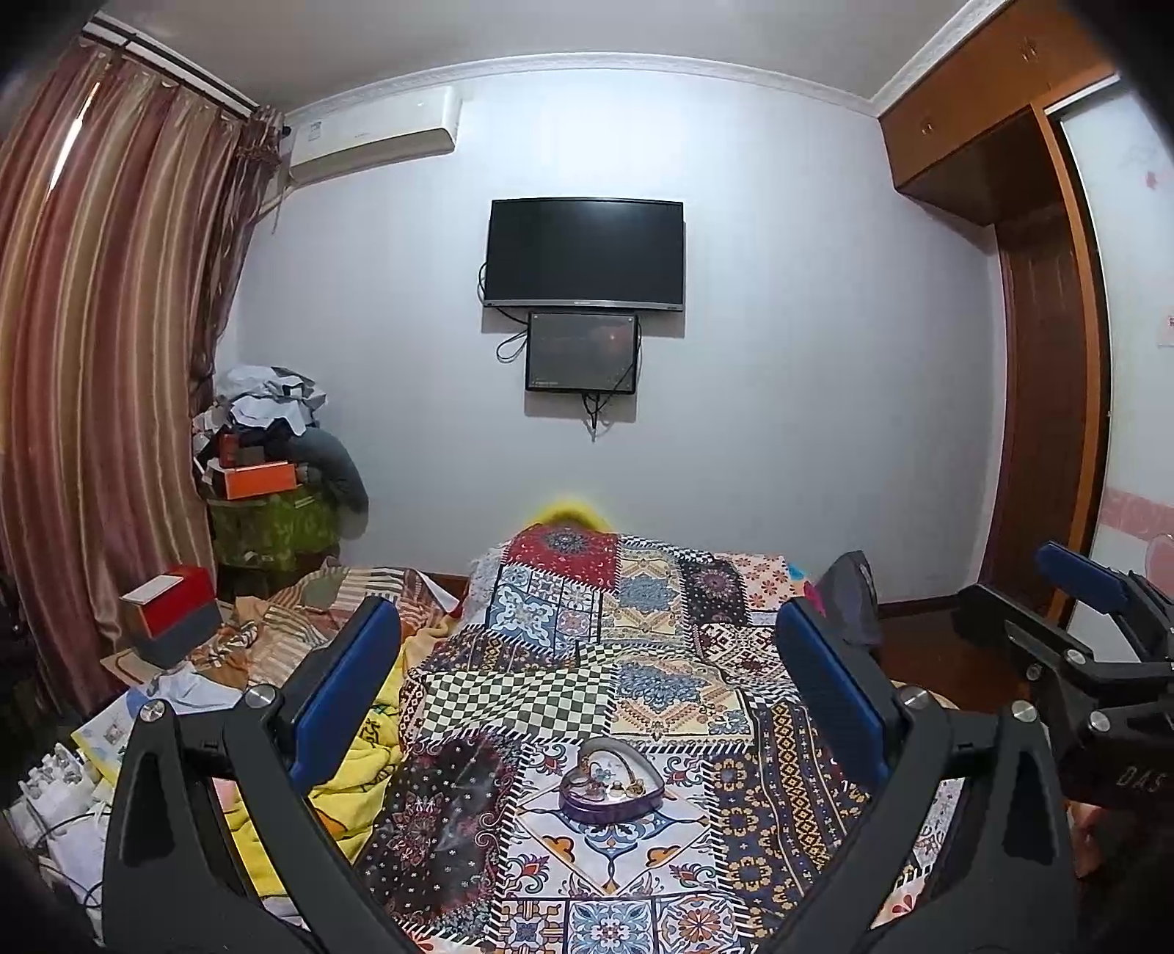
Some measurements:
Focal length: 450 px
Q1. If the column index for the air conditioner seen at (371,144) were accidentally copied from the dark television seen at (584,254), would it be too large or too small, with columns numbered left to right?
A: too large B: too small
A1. A: too large

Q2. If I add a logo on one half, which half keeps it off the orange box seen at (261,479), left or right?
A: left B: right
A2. B: right

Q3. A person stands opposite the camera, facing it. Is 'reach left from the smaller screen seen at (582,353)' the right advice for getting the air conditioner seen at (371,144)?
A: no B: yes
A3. A: no

